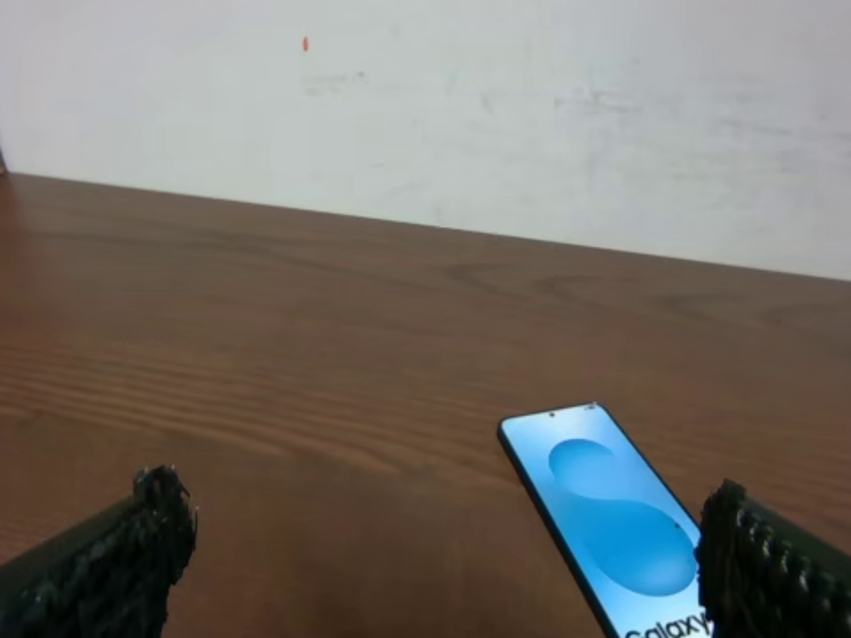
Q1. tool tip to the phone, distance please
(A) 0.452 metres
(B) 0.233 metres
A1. B

